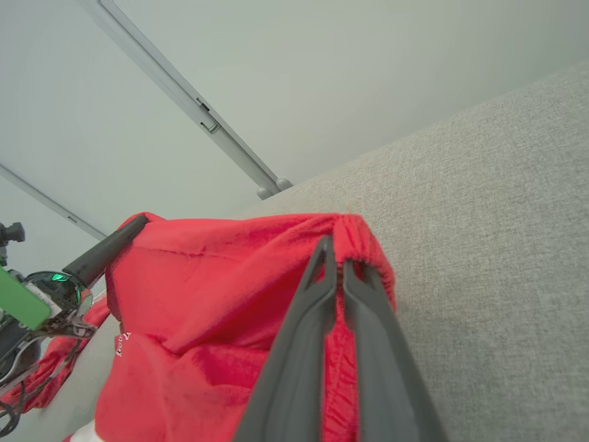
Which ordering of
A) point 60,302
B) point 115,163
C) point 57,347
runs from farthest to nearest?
point 115,163, point 57,347, point 60,302

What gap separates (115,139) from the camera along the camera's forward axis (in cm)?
85.2

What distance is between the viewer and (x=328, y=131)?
0.621 metres

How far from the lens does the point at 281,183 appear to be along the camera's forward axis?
77.9cm

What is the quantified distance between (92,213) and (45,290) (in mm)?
1115

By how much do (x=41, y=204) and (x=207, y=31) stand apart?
1070 millimetres

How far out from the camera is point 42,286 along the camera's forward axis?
25.9 centimetres

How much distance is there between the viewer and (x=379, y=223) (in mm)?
211

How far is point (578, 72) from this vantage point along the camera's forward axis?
18.3 centimetres

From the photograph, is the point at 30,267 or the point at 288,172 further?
the point at 30,267

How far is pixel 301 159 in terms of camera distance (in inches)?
27.71

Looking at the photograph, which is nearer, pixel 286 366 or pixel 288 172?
pixel 286 366

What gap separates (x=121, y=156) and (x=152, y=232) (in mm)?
728

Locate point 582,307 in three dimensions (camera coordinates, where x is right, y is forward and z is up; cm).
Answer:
(11.0, 10.2, -3.3)

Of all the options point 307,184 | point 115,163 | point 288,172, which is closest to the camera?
point 307,184

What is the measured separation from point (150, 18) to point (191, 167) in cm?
35.4

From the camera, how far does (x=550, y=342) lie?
10.3 cm

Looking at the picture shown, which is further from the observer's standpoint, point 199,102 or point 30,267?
point 30,267

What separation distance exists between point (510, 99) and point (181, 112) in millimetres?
668

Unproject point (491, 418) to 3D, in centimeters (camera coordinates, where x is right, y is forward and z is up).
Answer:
(7.2, 10.2, -7.3)

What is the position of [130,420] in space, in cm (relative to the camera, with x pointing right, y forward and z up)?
(-10.0, 19.5, -12.3)

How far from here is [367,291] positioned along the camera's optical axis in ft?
0.258

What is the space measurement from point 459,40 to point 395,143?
0.272 metres
